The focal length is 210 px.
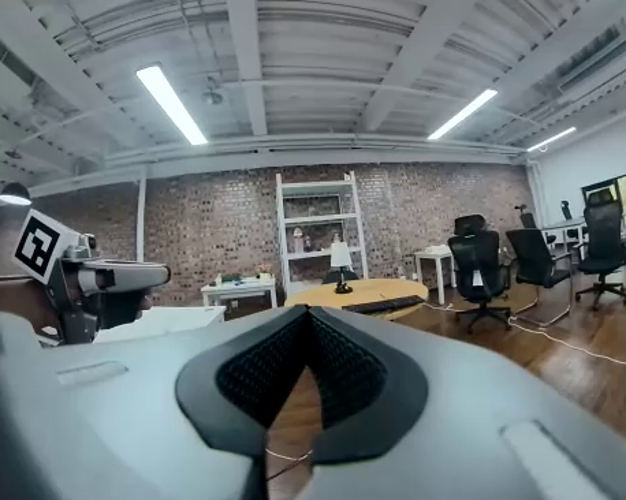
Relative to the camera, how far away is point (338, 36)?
4.100 ft

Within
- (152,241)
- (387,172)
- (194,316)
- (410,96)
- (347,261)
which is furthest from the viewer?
(387,172)

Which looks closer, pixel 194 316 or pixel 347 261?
pixel 194 316

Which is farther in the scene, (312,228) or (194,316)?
(312,228)

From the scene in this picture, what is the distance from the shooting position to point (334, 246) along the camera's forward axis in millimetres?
1587

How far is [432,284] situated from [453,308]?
843mm

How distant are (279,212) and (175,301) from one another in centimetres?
209.0

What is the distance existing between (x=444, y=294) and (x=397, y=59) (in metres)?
3.487

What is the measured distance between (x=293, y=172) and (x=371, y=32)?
2.159 meters

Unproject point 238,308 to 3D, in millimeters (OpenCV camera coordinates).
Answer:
(-1050, 852, 2887)

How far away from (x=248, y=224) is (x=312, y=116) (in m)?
1.888

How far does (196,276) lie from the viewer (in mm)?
2819

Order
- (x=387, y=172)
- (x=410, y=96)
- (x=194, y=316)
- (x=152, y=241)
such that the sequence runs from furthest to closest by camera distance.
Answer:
(x=387, y=172) → (x=152, y=241) → (x=410, y=96) → (x=194, y=316)

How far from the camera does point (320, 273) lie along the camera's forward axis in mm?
3091

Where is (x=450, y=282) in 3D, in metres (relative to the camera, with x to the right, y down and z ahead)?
(2.503, 0.679, 3.444)

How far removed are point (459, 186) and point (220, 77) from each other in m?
4.442

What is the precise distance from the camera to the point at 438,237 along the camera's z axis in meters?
3.385

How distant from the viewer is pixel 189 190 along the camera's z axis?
2760 mm

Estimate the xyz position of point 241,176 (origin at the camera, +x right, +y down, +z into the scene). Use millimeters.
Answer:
(-1103, -1083, 2887)

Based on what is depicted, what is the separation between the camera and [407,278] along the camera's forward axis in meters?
3.310

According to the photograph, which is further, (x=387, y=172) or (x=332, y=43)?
(x=387, y=172)

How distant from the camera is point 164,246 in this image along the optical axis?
8.954 feet

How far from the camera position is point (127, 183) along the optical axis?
2.565 meters
